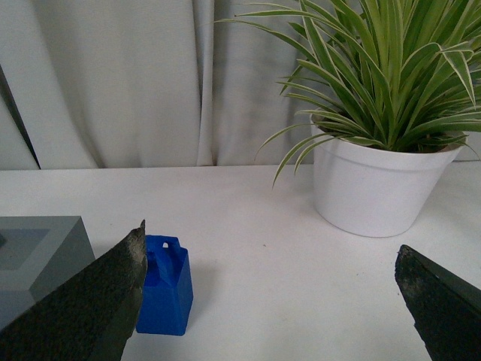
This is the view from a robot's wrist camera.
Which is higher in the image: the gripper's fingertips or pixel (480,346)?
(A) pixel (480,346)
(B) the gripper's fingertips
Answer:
(B) the gripper's fingertips
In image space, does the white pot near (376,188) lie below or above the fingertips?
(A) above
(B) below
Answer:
(A) above
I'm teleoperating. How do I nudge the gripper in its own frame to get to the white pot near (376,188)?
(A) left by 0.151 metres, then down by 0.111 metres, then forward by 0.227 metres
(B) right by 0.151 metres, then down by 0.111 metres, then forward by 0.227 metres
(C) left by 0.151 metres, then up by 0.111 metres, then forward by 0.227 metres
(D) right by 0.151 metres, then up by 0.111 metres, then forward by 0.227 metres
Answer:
(B) right by 0.151 metres, then down by 0.111 metres, then forward by 0.227 metres
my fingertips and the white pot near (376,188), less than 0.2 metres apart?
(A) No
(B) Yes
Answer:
(A) No
